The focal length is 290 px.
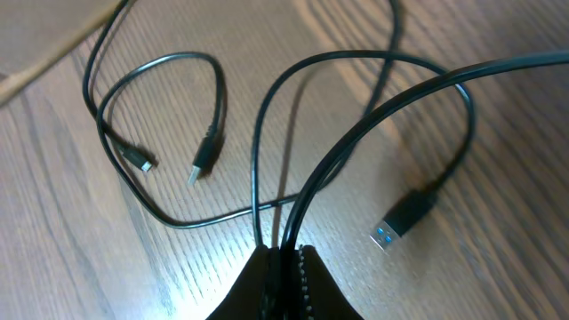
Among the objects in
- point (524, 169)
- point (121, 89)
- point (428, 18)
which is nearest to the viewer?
point (524, 169)

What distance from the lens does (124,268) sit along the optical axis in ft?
0.734

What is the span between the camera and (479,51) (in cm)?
18.0

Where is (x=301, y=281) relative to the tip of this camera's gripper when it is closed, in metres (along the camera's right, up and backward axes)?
(0.005, 0.004, 0.023)

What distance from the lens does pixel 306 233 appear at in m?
0.190

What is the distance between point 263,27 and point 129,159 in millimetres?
146

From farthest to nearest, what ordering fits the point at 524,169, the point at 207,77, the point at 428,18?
the point at 207,77, the point at 428,18, the point at 524,169

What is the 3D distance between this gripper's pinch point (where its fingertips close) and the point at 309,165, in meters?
0.106

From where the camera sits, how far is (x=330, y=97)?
0.198m

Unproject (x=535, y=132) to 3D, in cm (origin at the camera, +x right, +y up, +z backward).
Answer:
(14.4, 1.6, -16.5)

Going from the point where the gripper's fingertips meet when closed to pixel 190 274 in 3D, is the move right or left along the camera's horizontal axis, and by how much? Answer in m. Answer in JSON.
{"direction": "left", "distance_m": 0.068}

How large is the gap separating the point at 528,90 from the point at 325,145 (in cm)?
12.4

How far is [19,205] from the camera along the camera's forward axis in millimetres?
260

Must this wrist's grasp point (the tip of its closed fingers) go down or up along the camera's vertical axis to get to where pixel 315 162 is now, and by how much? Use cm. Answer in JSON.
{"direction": "up", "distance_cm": 3.2}

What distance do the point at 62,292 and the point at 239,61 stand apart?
23.7 centimetres

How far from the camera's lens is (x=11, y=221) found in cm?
26.0

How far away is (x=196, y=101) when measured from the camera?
0.225m

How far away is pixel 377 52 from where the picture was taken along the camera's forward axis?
0.192 meters

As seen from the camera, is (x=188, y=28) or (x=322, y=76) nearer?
(x=322, y=76)

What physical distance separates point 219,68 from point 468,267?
21.2 centimetres

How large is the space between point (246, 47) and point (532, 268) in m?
0.230

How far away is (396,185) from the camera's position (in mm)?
181

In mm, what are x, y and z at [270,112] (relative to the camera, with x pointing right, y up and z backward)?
(-12, 34, -208)

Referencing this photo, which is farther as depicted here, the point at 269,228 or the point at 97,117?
the point at 97,117

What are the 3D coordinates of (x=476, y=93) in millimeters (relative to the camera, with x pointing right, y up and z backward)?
(117, 41, -177)

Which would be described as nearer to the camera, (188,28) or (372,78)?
(372,78)

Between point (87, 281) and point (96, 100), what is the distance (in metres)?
0.151
